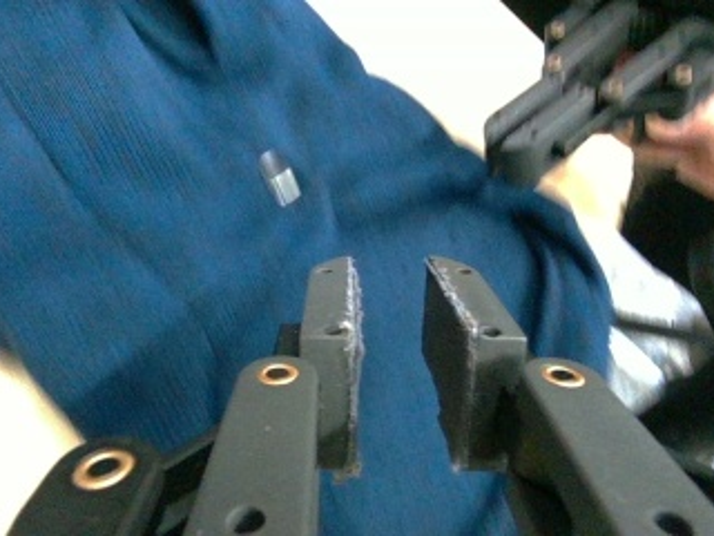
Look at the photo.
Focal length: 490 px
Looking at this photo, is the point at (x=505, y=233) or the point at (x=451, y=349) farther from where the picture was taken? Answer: the point at (x=505, y=233)
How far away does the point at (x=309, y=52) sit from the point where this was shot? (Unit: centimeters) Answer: about 23.1cm
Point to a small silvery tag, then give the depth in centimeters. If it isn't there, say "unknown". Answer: (x=280, y=177), 19.5cm
